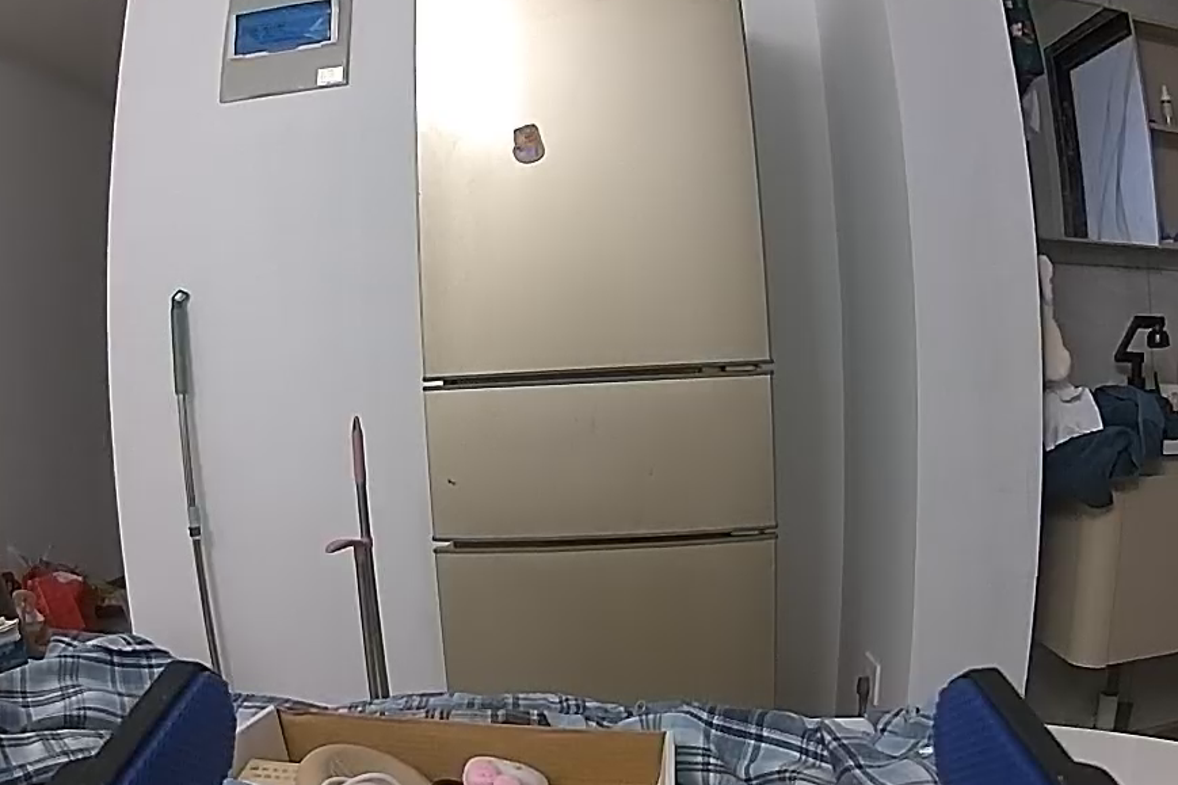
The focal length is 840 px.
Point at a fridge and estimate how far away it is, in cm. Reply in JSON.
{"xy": [598, 408], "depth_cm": 124.4}
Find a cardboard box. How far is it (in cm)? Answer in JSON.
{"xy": [621, 776], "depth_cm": 43.5}
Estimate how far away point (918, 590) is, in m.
1.319
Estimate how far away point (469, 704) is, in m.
0.508
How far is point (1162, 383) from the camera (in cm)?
159.8
